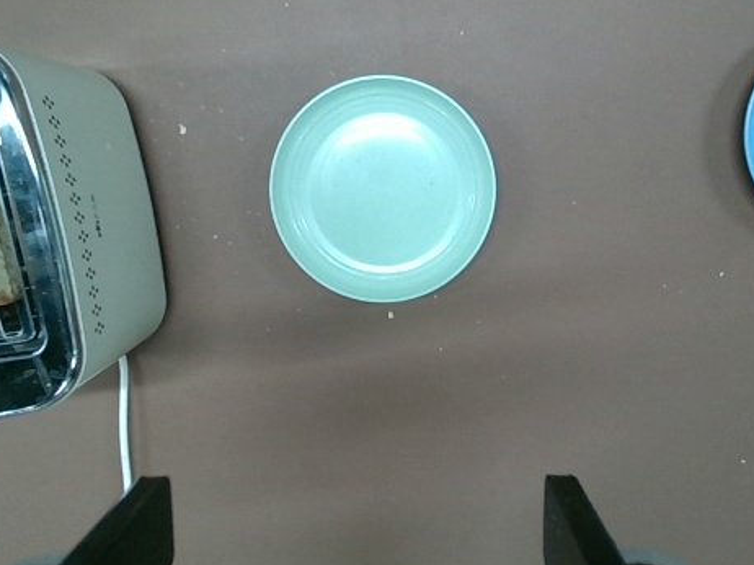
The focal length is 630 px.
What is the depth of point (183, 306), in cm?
59.4
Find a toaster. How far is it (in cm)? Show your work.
Position in the image: (48, 124)
Opposite edges: (19, 53), (19, 412)
Apparent size = 412 - 53 = 359 px
Real size ≈ 24.0 cm
Depth = focal length * real size / apparent size = 630 * 24.0 / 359 = 42.1 cm
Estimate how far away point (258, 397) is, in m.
0.608
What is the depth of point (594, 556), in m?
0.114
